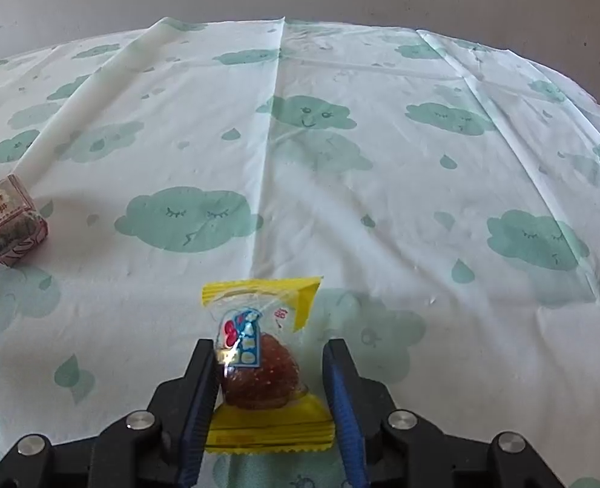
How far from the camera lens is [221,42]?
0.352m

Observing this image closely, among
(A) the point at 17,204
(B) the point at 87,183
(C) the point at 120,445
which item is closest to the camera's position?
(C) the point at 120,445

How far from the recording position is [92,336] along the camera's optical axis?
13.0cm

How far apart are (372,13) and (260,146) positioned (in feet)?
3.186

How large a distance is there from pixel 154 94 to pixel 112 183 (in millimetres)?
114

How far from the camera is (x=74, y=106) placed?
0.246 m

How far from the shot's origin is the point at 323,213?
18.0cm

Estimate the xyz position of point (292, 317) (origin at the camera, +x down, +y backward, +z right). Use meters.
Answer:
(0.023, -0.113, -0.002)

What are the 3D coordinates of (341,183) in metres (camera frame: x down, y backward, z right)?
(-0.032, -0.196, 0.022)

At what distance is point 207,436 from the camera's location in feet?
0.294

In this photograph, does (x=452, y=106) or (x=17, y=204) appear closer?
(x=17, y=204)

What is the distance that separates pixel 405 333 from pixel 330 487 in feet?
0.213

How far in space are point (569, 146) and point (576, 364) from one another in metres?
0.214

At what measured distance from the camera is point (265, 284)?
0.392 feet

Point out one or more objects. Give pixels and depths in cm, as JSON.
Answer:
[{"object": "yellow-wrapped red candy", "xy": [266, 368], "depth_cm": 9.8}]

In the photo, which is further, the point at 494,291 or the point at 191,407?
the point at 494,291

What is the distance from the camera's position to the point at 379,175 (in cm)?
20.3

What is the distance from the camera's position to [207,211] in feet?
0.587
